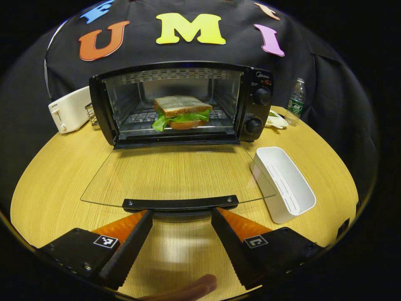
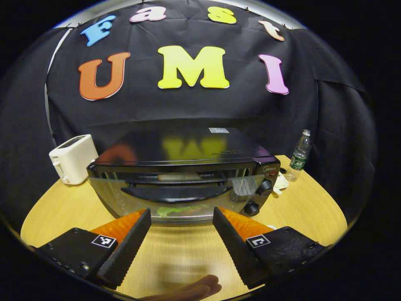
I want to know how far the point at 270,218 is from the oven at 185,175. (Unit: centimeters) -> roughly 28.0 centimeters
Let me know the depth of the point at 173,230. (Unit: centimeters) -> roughly 25.1 centimeters
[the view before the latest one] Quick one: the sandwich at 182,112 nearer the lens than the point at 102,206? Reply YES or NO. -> NO
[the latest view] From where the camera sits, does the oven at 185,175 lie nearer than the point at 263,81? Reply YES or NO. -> YES
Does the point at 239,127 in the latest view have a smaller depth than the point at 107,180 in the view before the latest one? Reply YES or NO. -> NO
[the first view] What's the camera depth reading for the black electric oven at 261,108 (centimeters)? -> roughly 23.4 centimeters
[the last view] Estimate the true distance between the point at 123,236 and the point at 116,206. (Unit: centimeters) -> roughly 15.1 centimeters
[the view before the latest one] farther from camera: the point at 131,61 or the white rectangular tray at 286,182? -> the point at 131,61
